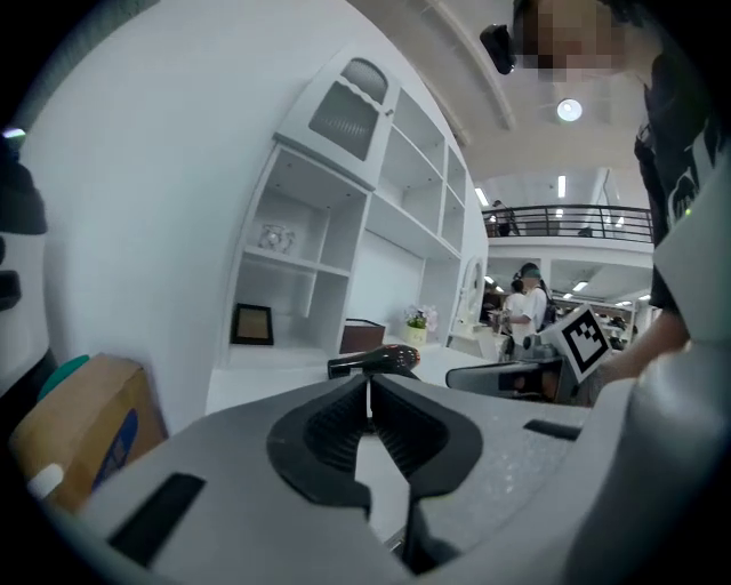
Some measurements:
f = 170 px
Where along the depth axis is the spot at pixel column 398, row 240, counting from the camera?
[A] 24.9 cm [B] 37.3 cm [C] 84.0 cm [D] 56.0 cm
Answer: C
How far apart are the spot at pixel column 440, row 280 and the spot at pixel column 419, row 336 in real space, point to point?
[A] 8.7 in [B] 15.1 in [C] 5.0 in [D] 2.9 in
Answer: B
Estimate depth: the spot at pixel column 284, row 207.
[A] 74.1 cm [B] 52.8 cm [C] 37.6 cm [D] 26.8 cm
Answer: B
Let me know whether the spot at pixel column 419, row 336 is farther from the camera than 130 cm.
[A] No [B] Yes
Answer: A
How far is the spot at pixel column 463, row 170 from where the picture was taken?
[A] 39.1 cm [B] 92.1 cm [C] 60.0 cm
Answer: B
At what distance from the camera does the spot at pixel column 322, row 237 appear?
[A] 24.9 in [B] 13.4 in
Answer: A
